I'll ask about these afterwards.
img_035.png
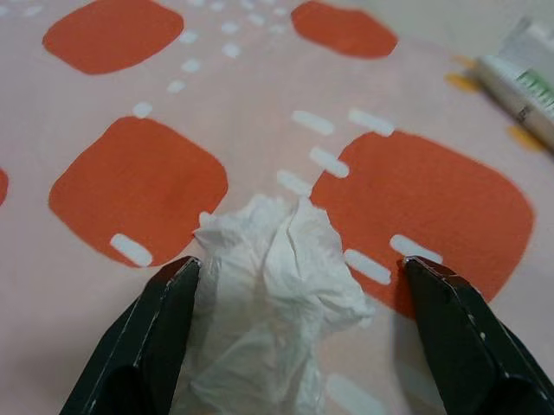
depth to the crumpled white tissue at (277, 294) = 9.9 cm.
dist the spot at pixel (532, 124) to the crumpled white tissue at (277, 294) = 11.7 cm.
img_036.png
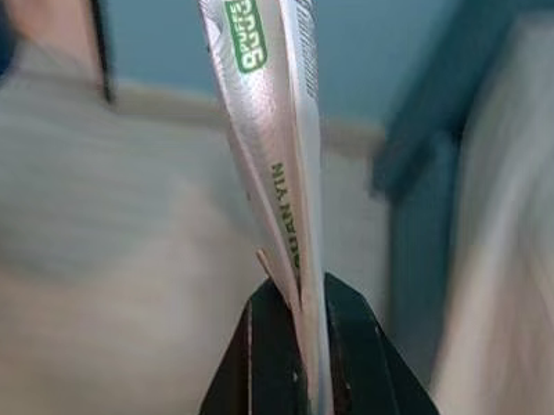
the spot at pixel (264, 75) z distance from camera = 10.5 cm.
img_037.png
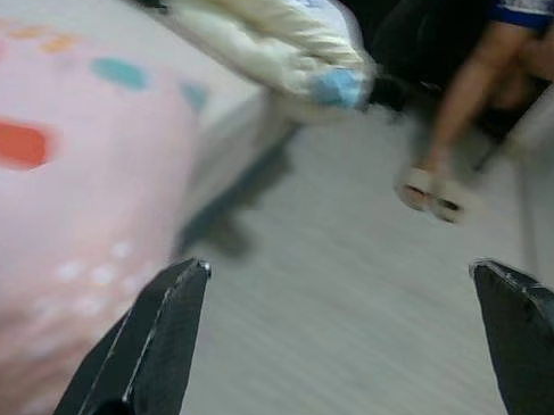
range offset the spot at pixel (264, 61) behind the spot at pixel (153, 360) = 72.5 cm.
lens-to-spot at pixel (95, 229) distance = 36.9 cm.
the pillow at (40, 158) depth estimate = 36.8 cm.
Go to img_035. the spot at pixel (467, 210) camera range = 11.6 cm.
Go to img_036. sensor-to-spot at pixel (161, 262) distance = 80.0 cm.
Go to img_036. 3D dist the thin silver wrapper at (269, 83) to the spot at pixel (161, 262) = 72.3 cm.
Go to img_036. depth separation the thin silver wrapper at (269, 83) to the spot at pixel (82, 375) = 63.2 cm.
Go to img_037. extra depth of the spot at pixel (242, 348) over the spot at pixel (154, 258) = 48.7 cm.
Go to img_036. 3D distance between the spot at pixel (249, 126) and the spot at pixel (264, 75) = 1.2 cm.
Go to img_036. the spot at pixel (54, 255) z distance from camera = 79.1 cm.
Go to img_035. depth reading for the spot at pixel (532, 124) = 13.4 cm.
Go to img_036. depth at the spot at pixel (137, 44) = 77.5 cm.
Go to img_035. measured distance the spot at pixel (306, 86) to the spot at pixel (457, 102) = 6.1 cm.
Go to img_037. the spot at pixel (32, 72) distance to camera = 41.5 cm.
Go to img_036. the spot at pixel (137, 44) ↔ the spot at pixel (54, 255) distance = 32.1 cm.
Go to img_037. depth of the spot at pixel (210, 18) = 81.0 cm.
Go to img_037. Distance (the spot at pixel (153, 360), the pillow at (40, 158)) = 33.8 cm.
